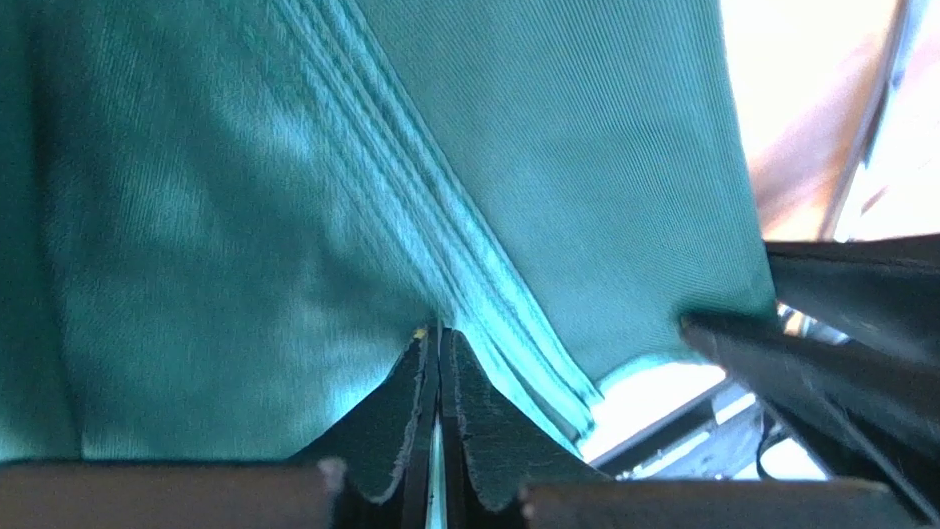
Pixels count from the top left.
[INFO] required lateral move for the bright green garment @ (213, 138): Left.
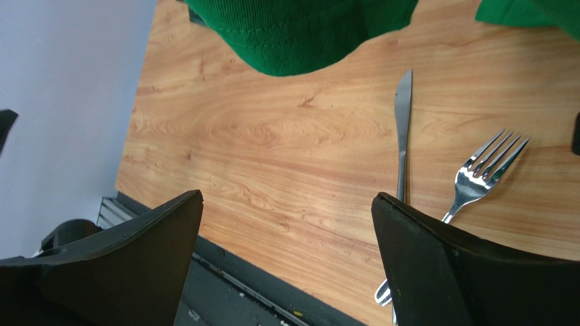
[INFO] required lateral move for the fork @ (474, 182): Right.
